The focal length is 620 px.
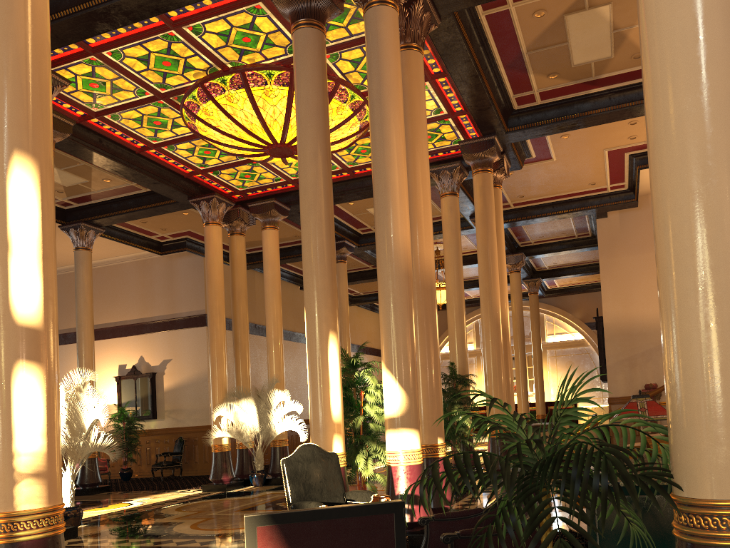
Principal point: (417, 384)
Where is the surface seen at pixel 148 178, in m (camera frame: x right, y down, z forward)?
(-4.92, -3.78, 11.38)

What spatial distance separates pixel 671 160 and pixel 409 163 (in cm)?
518

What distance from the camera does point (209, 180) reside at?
12.4 metres

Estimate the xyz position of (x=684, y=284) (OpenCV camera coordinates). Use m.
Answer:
(0.89, -0.33, 2.04)

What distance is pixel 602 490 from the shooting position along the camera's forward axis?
1924 mm

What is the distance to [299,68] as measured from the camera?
642cm

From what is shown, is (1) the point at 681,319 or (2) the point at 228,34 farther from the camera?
(2) the point at 228,34

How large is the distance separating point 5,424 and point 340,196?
10.8 meters

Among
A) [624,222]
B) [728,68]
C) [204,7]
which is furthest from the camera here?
[624,222]

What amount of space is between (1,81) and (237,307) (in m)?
10.3

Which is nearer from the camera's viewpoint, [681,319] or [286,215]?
[681,319]

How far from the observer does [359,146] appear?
37.1ft

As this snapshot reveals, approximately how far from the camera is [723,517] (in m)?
1.96

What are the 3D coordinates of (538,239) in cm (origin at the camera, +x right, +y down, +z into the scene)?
(366, -433, 1849)

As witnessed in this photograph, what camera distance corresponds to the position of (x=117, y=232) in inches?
588

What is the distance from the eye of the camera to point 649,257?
1538cm

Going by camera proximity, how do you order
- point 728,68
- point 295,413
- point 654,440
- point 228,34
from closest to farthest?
1. point 728,68
2. point 654,440
3. point 228,34
4. point 295,413

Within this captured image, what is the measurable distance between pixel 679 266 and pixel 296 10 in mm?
6011

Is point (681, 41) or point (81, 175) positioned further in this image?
point (81, 175)

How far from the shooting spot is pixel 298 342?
21.5 metres

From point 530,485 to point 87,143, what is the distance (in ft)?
34.7

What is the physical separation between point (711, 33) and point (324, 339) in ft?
15.4

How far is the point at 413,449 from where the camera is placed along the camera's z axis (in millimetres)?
5968
